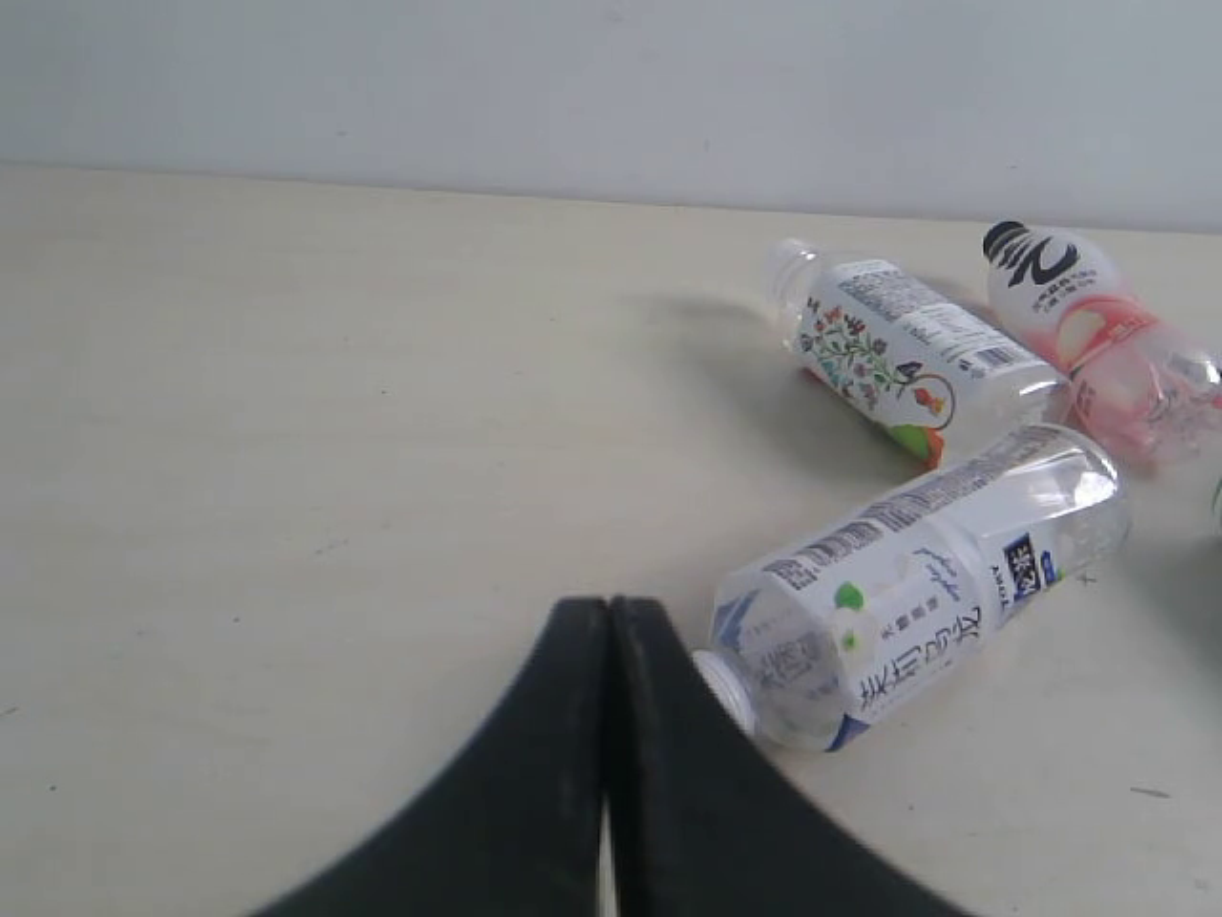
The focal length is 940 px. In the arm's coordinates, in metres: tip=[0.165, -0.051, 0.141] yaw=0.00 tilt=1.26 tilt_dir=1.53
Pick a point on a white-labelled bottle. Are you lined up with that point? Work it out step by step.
White-labelled bottle: at (917, 583)
Going straight down, the gripper lands: below the image
Offset right in the image ≈ 0.115 m
Offset up in the image ≈ 0.133 m
Image right, in the arm's axes = (cos(yaw), sin(yaw)) = (cos(0.00), sin(0.00)) = (1.000, 0.000)
Image up, in the arm's axes = (-sin(yaw), cos(yaw)) = (0.000, 1.000)
Move = offset right * image right + offset up * image up = 0.115 * (1.000, 0.000) + 0.133 * (0.000, 1.000) = (0.115, 0.133) m
Target = tip + move = (0.165, -0.051) + (0.115, 0.133) = (0.280, 0.082) m
Distance to move = sqrt(0.115^2 + 0.133^2) = 0.176 m
Lined up (within 0.02 m)? 0.176 >= 0.02, so no
